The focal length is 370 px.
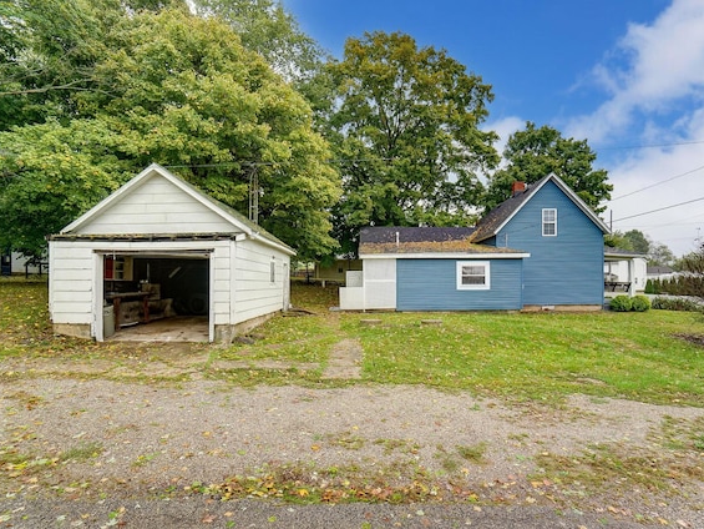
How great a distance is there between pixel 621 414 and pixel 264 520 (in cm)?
510

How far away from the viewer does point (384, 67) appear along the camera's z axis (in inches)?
976

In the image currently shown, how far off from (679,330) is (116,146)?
21475mm

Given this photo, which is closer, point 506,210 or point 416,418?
point 416,418

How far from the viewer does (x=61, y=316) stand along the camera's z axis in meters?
9.42

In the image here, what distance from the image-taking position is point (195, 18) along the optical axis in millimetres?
18216

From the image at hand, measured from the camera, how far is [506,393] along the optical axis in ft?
19.7

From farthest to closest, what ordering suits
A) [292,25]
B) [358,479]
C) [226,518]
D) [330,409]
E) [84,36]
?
1. [292,25]
2. [84,36]
3. [330,409]
4. [358,479]
5. [226,518]

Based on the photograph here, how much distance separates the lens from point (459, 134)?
2581 centimetres

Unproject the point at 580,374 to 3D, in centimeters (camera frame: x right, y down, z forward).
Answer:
(458, 221, 723)

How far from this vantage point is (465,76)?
2671cm

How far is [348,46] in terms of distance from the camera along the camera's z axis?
2559 centimetres

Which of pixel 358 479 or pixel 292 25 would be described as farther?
pixel 292 25

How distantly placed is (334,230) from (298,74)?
10.9 metres

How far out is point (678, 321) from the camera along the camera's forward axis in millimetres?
14176

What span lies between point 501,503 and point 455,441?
3.95ft

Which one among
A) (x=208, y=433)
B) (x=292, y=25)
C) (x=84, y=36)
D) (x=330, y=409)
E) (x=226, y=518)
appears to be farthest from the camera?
(x=292, y=25)

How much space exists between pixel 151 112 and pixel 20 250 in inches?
334

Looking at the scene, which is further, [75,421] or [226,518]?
[75,421]

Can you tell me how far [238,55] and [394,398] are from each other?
17.9 m

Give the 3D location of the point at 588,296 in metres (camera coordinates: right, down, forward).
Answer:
(11.37, 1.52, 17.26)

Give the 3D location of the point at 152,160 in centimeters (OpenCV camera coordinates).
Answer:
(-805, -422, 1524)

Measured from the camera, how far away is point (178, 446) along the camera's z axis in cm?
402
